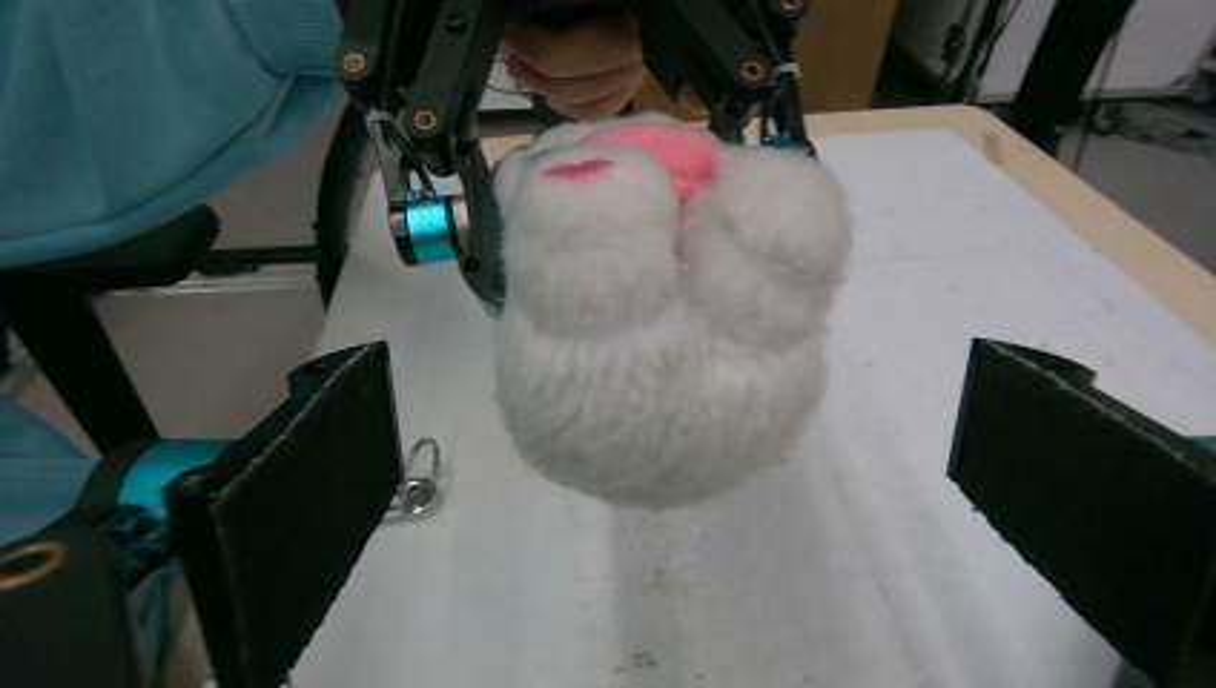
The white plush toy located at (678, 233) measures 4 cm across.
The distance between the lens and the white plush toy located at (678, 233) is 8 cm.
